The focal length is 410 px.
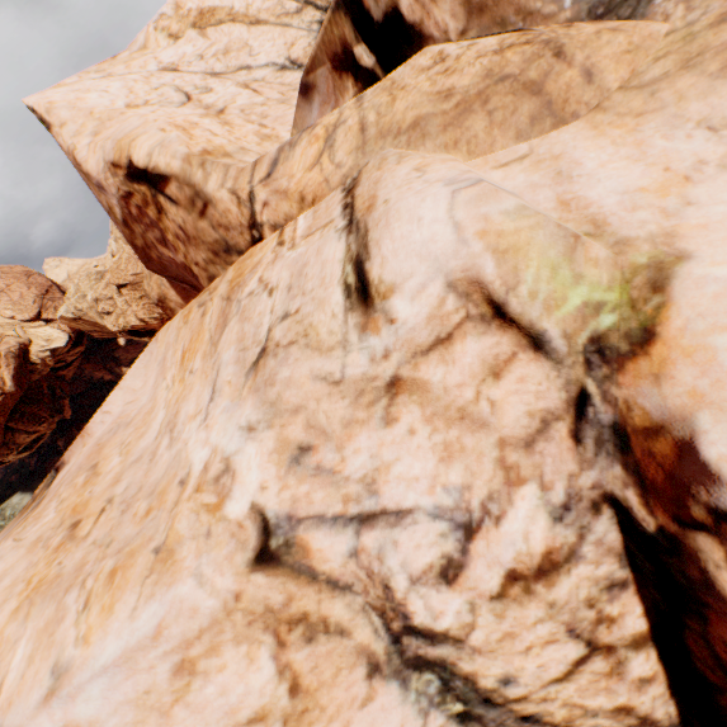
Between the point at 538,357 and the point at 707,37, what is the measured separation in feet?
17.1

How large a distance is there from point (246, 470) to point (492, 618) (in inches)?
141

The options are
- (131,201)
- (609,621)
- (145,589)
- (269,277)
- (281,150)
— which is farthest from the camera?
(131,201)

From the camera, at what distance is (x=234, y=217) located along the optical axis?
30.7ft

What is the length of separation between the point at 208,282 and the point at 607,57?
10137 mm

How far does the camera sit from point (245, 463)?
18.0 ft

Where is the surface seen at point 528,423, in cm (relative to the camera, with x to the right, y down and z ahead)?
(186, 68, 456)

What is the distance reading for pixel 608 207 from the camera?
4.99 m

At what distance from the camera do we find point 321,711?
199 inches

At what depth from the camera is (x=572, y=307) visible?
14.7ft

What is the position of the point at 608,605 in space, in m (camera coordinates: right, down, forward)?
(2.88, 2.85, 4.72)

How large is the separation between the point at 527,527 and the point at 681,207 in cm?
397

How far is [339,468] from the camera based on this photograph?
17.6 feet

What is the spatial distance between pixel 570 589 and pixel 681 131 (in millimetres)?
5878

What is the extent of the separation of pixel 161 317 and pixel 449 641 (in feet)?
230

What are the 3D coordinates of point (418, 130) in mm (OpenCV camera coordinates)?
(984, -4195, 7325)

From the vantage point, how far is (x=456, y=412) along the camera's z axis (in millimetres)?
4780

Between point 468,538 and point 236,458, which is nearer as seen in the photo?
point 468,538

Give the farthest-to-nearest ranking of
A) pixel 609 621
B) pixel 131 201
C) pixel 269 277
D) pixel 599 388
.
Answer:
pixel 131 201 > pixel 269 277 > pixel 609 621 > pixel 599 388

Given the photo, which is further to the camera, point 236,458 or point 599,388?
point 236,458

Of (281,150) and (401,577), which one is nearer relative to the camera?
(401,577)

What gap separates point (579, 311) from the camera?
4.48 meters

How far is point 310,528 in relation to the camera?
512 cm
